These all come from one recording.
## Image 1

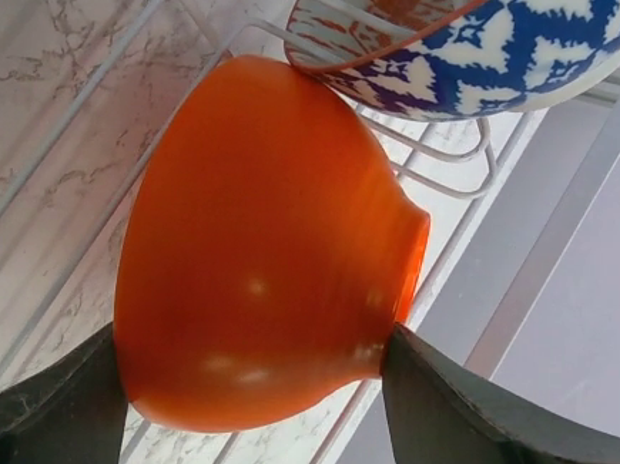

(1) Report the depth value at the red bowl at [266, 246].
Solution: Estimated at 11.8 cm.
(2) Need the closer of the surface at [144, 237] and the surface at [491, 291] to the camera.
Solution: Closer: the surface at [144, 237]
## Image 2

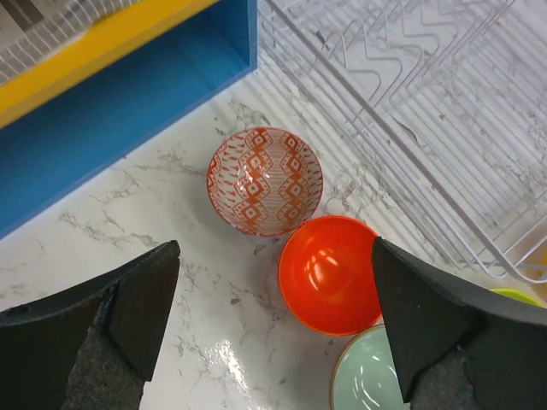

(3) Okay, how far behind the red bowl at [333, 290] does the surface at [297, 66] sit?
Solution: The gap is 10.7 cm.
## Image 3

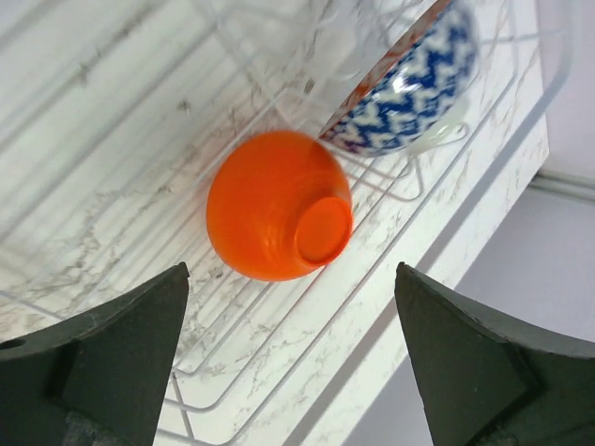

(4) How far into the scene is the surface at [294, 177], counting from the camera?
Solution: About 22.3 cm from the camera.
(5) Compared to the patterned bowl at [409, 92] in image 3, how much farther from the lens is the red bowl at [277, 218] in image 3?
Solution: Looks like 3.3 cm.
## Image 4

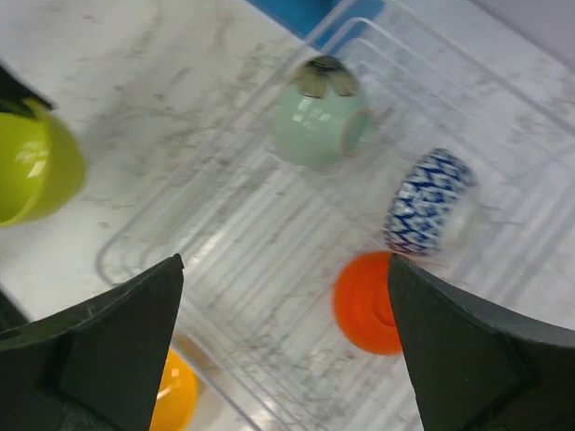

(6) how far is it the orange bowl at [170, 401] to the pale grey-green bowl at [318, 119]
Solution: roughly 33.1 cm
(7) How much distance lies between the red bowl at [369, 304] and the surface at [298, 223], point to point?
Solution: About 14.0 cm, straight-line.
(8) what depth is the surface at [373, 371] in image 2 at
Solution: Estimated at 34.3 cm.
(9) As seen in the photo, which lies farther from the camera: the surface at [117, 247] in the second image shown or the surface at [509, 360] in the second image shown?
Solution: The farther one is the surface at [117, 247] in the second image shown.
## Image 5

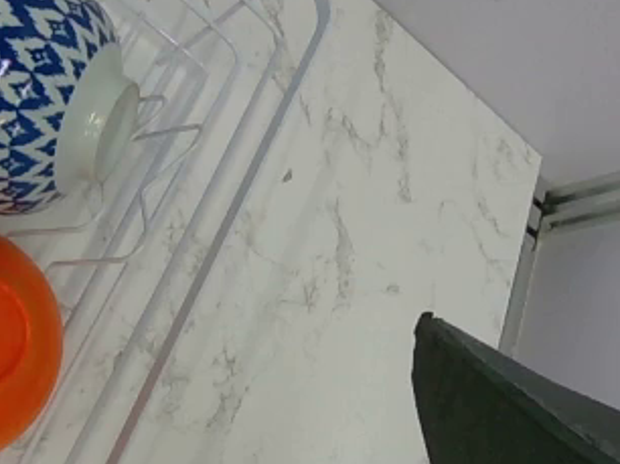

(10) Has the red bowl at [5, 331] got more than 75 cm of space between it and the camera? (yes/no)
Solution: no
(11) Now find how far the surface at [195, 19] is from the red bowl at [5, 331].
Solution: About 26.7 cm, straight-line.
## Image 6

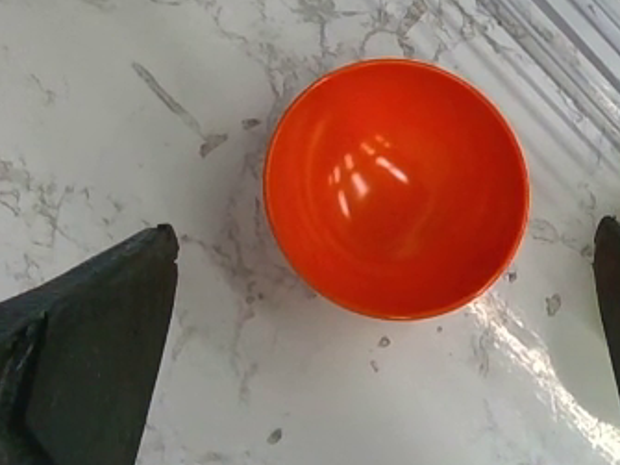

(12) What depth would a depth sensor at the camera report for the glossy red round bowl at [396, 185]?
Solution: Roughly 33.1 cm.
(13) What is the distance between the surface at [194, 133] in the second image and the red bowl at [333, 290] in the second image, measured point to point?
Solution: Roughly 24.7 cm in a straight line.
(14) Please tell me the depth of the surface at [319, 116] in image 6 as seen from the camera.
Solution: It's 31.7 cm away.
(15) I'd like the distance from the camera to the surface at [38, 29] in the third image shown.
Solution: It's 18.2 cm away.
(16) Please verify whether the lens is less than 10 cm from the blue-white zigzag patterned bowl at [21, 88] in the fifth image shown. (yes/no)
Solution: no
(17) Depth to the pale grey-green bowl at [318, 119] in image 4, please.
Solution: The pale grey-green bowl at [318, 119] in image 4 sits about 34.5 cm away.
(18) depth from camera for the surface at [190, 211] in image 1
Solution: The depth is 11.7 cm.
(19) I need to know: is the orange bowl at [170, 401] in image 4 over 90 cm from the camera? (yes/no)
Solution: no
